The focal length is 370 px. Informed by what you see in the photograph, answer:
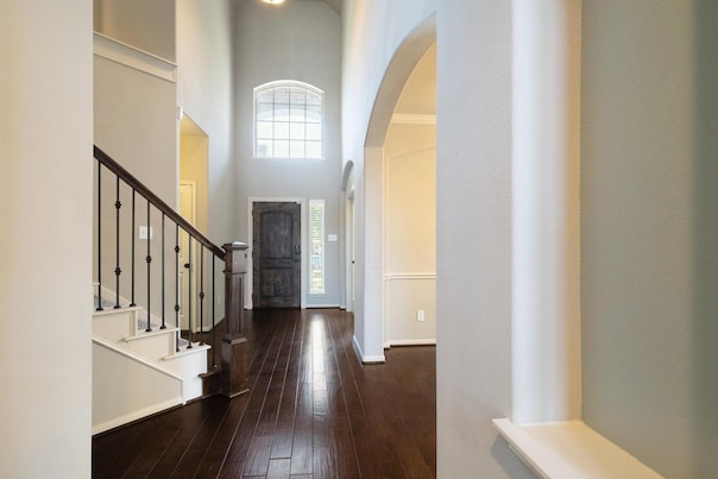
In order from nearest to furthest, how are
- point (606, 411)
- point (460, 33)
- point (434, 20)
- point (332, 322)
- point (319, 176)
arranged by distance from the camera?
point (606, 411), point (460, 33), point (434, 20), point (332, 322), point (319, 176)

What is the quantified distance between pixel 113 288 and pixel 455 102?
3.49 meters

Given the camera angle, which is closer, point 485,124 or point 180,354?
point 485,124

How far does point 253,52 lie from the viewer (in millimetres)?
6909

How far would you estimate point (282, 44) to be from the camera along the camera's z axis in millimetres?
6958

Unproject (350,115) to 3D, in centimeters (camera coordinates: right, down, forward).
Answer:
(-12, -177, 525)

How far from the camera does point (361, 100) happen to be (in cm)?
406

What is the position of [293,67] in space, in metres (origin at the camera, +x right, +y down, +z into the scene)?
(-1.25, -3.27, 7.00)

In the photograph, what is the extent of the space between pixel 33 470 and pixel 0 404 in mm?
212

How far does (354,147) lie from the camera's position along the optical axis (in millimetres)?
4639

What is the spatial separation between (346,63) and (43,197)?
5.58 meters

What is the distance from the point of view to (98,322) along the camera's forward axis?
2.35m

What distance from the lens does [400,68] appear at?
2.49 meters

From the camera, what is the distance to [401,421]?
2.43 m

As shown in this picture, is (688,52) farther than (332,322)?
No

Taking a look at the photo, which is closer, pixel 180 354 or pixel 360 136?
pixel 180 354

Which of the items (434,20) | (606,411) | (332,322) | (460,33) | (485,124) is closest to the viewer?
(606,411)

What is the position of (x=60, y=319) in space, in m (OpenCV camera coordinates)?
(-0.82, 0.22, 1.02)

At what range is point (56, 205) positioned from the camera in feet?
3.35

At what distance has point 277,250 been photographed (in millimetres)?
6949

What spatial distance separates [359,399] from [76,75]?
2544mm

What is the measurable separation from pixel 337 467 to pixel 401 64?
244 centimetres

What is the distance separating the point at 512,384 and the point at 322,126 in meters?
6.92
